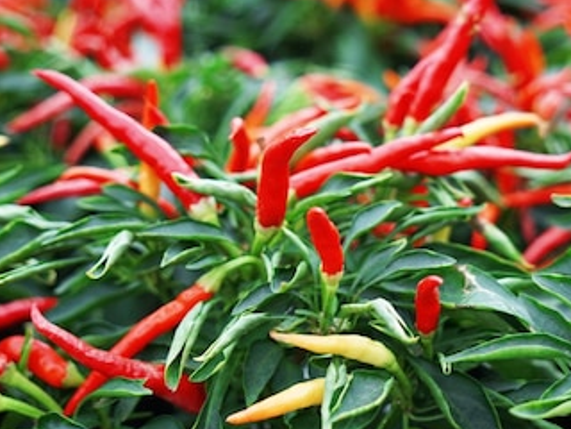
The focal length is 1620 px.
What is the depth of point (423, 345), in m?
0.48
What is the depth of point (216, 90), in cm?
65.9
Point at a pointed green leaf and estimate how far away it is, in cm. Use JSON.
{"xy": [471, 419], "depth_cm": 47.4}
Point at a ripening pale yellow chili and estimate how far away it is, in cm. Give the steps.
Pixel: (341, 347)
Endpoints: (270, 333), (397, 360)
Size in pixels = √((397 - 270)² + (360 - 333)²) = 130 px
Actual size ≈ 3.7 cm
Distance from the camera = focal length · actual size / size in pixels = 1620 · 3.7 / 130 = 46.1 cm
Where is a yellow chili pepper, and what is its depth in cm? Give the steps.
Pixel: (491, 127)
Endpoints: (438, 147), (539, 115)
Size in pixels = √((539 - 438)² + (147 - 115)²) = 106 px
Actual size ≈ 3.6 cm
Distance from the camera = focal length · actual size / size in pixels = 1620 · 3.6 / 106 = 55.0 cm
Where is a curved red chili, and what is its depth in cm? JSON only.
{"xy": [445, 50], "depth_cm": 55.1}
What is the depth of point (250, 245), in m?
0.50
